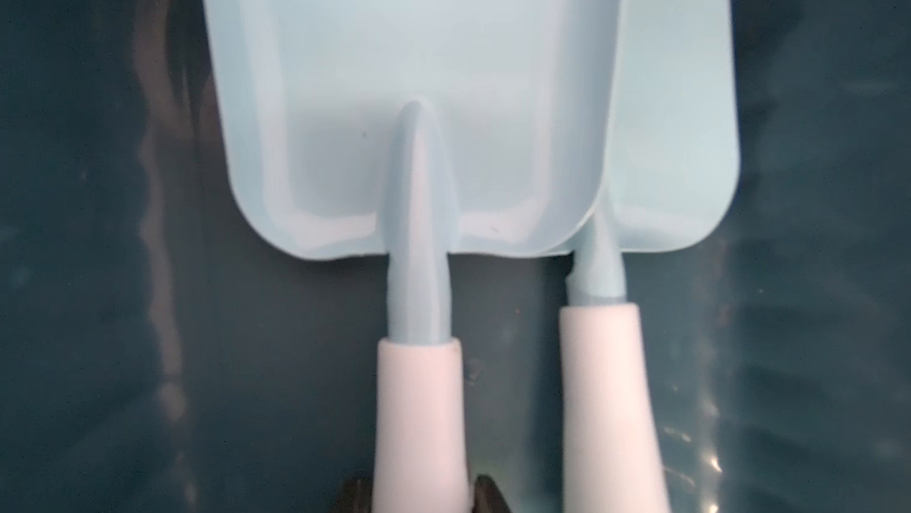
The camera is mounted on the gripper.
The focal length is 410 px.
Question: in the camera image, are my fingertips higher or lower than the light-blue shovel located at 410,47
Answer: lower

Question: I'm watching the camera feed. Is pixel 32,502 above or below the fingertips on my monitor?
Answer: below

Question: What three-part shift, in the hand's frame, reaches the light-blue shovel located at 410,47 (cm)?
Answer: left by 0.1, up by 8.3, forward by 2.7

